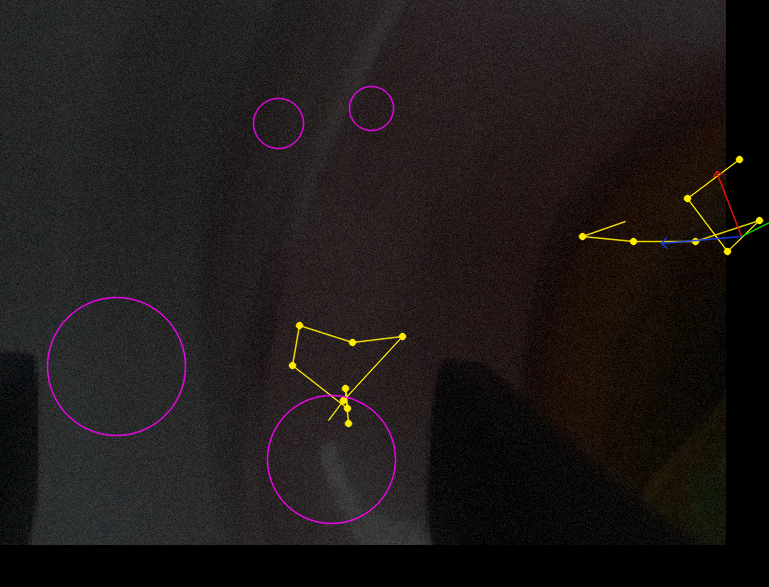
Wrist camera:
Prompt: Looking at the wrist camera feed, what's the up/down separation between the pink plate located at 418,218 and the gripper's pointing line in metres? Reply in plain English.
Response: Go 0.005 m up.

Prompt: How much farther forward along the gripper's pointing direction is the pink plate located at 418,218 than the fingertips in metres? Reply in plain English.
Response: 0.056 m.

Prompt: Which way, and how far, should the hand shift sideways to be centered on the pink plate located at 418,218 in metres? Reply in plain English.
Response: Around 0.021 m to the right.

